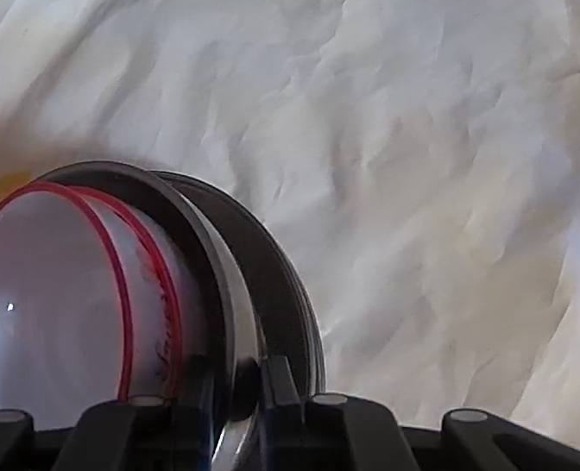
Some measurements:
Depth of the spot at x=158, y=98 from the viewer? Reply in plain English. It's about 29.0 centimeters away.
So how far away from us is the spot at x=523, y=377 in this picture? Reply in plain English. About 20.1 centimeters.
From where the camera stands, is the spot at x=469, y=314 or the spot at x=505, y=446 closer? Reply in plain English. The nearer one is the spot at x=505, y=446.
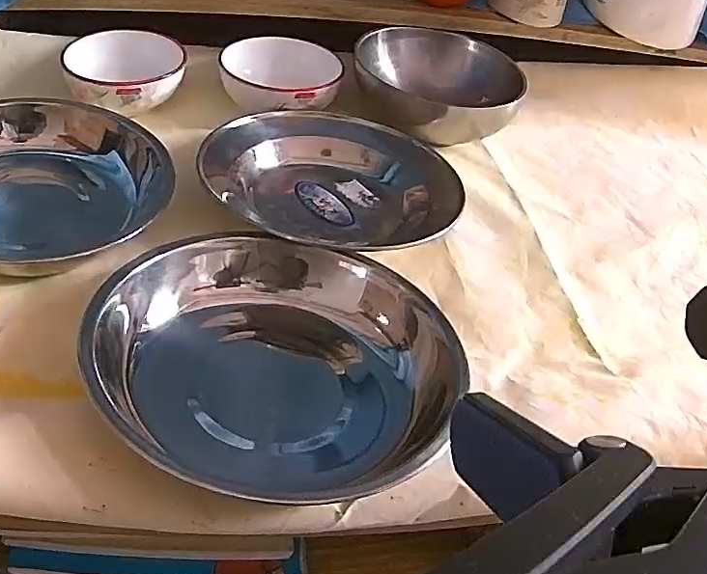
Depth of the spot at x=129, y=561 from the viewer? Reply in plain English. It's about 26.5 centimeters away.
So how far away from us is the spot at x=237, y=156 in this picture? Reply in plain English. About 43.8 centimeters.
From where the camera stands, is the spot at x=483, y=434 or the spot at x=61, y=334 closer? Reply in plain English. The nearer one is the spot at x=483, y=434.
